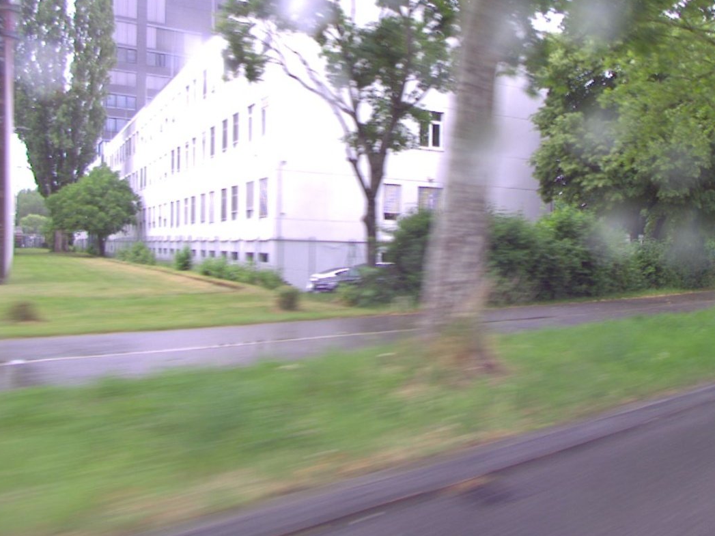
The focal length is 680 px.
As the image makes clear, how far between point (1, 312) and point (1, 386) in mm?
6663

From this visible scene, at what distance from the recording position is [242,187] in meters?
36.6

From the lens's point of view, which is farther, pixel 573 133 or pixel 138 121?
pixel 138 121

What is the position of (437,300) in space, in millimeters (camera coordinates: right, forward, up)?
(933, 7825, -359)

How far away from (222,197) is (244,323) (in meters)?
28.8

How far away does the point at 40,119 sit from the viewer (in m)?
67.3

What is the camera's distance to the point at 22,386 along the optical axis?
22.8ft

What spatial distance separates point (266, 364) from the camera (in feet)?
25.5

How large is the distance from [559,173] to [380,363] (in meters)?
27.8

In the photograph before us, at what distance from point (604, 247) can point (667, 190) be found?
7.59 m

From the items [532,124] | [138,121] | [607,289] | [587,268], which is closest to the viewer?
[587,268]

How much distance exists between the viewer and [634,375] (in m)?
7.91

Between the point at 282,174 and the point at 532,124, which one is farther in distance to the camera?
the point at 532,124

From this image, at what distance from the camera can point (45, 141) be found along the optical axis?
225 feet

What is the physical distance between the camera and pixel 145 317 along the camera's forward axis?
43.6 ft

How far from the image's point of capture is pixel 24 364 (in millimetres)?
8403

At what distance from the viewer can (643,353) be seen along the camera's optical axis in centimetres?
984

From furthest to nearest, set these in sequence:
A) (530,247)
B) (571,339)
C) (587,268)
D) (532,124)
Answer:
(532,124) > (587,268) > (530,247) > (571,339)

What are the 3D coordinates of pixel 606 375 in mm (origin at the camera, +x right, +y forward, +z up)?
(2929, 7876, -1208)

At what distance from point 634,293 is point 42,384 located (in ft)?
71.4

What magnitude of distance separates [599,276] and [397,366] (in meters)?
17.3

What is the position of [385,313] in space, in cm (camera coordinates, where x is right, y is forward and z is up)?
(66, 1532, -99)

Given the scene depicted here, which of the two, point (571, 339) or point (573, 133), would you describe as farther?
point (573, 133)
